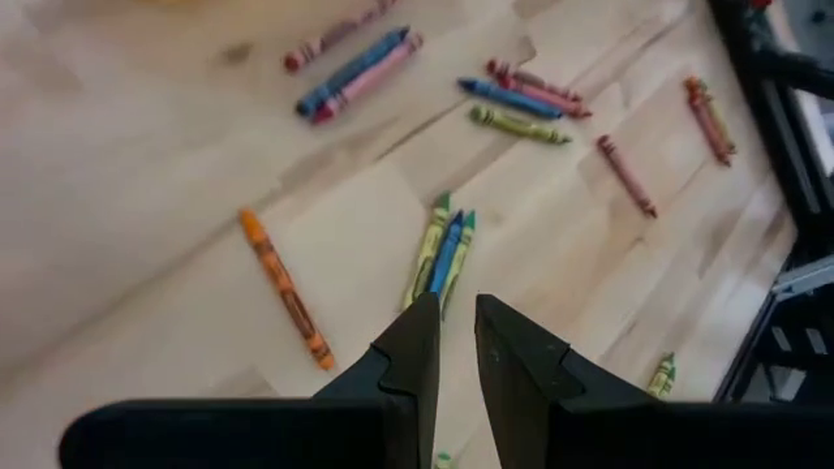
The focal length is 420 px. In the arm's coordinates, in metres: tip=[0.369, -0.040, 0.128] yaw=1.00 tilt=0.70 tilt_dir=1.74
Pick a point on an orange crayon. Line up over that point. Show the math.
Orange crayon: pixel (253, 228)
Where the gripper would land: (308, 297)
Gap right in the image: about -0.030 m
Gap up in the image: about 0.034 m
Image right, in the arm's axes = (cos(yaw), sin(yaw)) = (cos(1.00), sin(1.00)) = (0.540, 0.841)
Image up, in the arm's axes = (-sin(yaw), cos(yaw)) = (-0.841, 0.540)
Move = gap right * image right + gap up * image up = -0.030 * (0.540, 0.841) + 0.034 * (-0.841, 0.540) = (-0.045, -0.007) m
Target = tip + move = (0.369, -0.040) + (-0.045, -0.007) = (0.324, -0.047) m
Distance to move = sqrt((-0.045)^2 + (-0.007)^2) = 0.046 m
Already lined up (within 0.02 m)? 0.046 >= 0.02, so no
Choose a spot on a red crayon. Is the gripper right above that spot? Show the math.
Red crayon: pixel (635, 189)
Where the gripper would land: (308, 297)
Gap right in the image: about 0.277 m
Gap up in the image: about 0.085 m
Image right, in the arm's axes = (cos(yaw), sin(yaw)) = (cos(1.00), sin(1.00)) = (0.540, 0.841)
Image up, in the arm's axes = (-sin(yaw), cos(yaw)) = (-0.841, 0.540)
Move = gap right * image right + gap up * image up = 0.277 * (0.540, 0.841) + 0.085 * (-0.841, 0.540) = (0.078, 0.279) m
Target = tip + move = (0.369, -0.040) + (0.078, 0.279) = (0.447, 0.239) m
Distance to move = sqrt(0.078^2 + 0.279^2) = 0.290 m
Lined up (within 0.02 m)? 0.290 >= 0.02, so no
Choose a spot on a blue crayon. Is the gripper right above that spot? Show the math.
Blue crayon: pixel (482, 89)
Where the gripper would land: (308, 297)
Gap right in the image: about 0.111 m
Gap up in the image: about 0.137 m
Image right, in the arm's axes = (cos(yaw), sin(yaw)) = (cos(1.00), sin(1.00)) = (0.540, 0.841)
Image up, in the arm's axes = (-sin(yaw), cos(yaw)) = (-0.841, 0.540)
Move = gap right * image right + gap up * image up = 0.111 * (0.540, 0.841) + 0.137 * (-0.841, 0.540) = (-0.055, 0.167) m
Target = tip + move = (0.369, -0.040) + (-0.055, 0.167) = (0.314, 0.127) m
Distance to move = sqrt((-0.055)^2 + 0.167^2) = 0.176 m
Lined up (within 0.02 m)? 0.176 >= 0.02, so no
